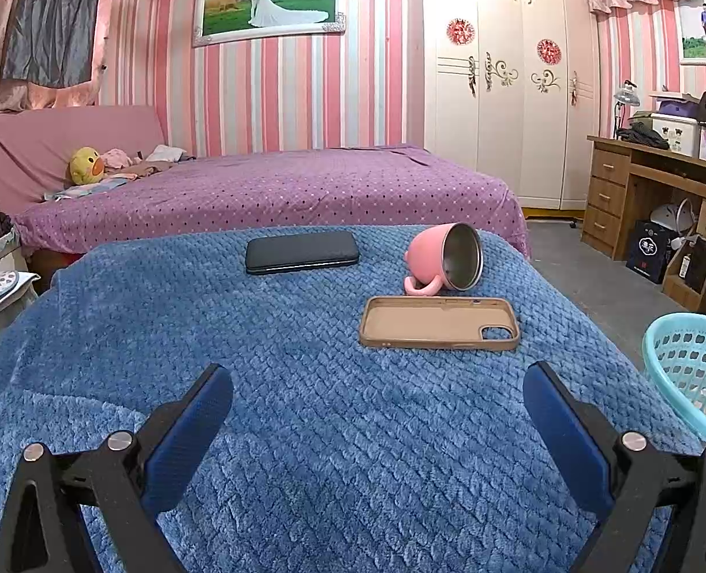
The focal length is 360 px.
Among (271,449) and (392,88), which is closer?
(271,449)

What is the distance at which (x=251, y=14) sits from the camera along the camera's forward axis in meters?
2.267

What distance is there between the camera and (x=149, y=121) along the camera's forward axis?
2446mm

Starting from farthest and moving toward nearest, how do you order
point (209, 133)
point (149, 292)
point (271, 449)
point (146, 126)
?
point (209, 133) > point (146, 126) > point (149, 292) > point (271, 449)

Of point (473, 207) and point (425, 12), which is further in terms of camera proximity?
point (425, 12)

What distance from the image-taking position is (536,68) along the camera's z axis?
6.720 ft

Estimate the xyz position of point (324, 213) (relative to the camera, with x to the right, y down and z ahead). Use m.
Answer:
(-0.090, -0.223, 1.081)

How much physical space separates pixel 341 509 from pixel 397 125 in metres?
3.040

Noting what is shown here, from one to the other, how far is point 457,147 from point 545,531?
2516 mm

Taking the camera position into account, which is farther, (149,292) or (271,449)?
(149,292)

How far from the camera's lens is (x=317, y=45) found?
2456mm

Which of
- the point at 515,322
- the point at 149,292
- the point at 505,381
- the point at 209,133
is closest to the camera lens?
the point at 505,381

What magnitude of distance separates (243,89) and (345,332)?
296.1cm

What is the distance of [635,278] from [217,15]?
3.632 metres

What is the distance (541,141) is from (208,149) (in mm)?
2756

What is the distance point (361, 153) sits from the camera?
2.092 metres

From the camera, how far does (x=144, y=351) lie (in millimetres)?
301

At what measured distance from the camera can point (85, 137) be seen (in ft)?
5.274

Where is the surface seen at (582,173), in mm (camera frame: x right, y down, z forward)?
(1881, -910, 2387)

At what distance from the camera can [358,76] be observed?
2596 mm

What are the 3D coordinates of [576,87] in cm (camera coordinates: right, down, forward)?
(176.2, -156.5, 209.4)

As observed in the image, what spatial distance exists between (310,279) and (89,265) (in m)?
0.379

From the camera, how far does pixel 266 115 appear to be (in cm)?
269.9
